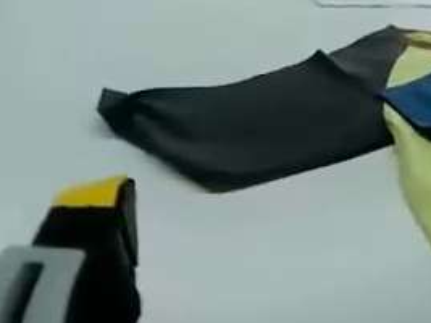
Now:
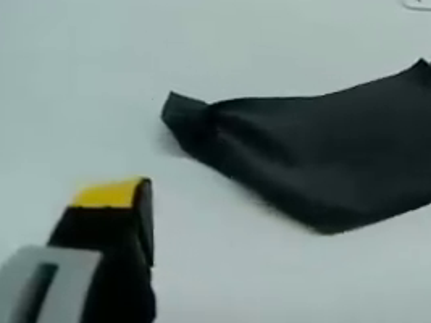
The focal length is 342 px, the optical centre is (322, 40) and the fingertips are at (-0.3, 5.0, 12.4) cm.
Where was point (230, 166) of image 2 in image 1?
[147, 145]
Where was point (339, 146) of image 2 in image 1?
[234, 125]
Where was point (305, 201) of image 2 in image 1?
[203, 168]
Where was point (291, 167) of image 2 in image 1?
[193, 143]
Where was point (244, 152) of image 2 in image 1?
[156, 132]
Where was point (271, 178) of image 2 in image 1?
[178, 153]
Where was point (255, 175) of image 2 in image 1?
[165, 150]
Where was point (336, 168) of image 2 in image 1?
[232, 143]
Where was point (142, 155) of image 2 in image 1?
[82, 140]
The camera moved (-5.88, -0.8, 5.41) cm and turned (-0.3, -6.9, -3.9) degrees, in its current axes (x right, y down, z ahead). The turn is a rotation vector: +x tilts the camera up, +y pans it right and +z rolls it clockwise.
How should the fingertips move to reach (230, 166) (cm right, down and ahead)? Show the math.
Same point in image 1: (147, 145)
Lens distortion: too large to triangulate
Depth ≈ 20.8 cm
Right of the camera ≈ -6.1 cm
Down from the camera ≈ 8.3 cm
From the fingertips = (right, down, depth) − fingertips = (-6.1, 8.3, 20.8) − (-0.3, 5.0, 12.4) = (-5.8, 3.3, 8.4) cm
If I closed now, would that point be between the fingertips? no
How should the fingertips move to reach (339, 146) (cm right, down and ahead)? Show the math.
Same point in image 1: (234, 125)
Lens distortion: too large to triangulate
Depth ≈ 23.4 cm
Right of the camera ≈ 1.2 cm
Down from the camera ≈ 7.5 cm
From the fingertips = (right, down, depth) − fingertips = (1.2, 7.5, 23.4) − (-0.3, 5.0, 12.4) = (1.5, 2.5, 11.0) cm
If I closed now, would that point be between the fingertips? no
